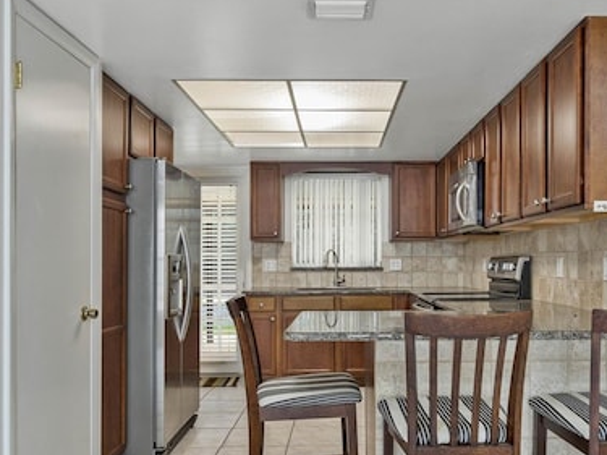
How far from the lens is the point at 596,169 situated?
2.34m

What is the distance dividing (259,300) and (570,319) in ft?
10.8

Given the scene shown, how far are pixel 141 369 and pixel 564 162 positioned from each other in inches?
95.2

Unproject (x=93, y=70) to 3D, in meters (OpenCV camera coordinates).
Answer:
(-0.96, -0.72, 2.92)

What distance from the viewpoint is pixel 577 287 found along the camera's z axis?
325 centimetres

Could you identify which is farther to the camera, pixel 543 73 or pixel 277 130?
pixel 277 130

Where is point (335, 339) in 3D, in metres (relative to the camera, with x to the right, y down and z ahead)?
(0.12, 0.41, 2.20)

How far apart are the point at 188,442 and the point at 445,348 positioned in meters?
2.15

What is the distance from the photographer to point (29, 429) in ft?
7.41

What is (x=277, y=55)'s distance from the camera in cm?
285

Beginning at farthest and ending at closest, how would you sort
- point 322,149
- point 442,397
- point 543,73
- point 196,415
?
point 322,149 > point 196,415 > point 543,73 > point 442,397

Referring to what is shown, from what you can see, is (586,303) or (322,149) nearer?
(586,303)

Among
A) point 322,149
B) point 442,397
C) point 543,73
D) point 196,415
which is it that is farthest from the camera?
point 322,149

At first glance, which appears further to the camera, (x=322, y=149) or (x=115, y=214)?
(x=322, y=149)

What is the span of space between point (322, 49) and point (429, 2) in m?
0.62

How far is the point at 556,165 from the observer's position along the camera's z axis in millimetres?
2657

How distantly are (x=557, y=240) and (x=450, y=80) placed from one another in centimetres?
122

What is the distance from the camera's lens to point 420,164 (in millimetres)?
5722

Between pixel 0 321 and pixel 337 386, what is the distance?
4.02 ft

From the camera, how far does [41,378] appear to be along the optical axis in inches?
92.2

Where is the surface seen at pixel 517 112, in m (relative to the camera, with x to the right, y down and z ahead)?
(1.15, -0.62, 3.23)

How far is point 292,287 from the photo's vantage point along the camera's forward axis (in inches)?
234

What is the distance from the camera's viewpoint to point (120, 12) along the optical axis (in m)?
2.44
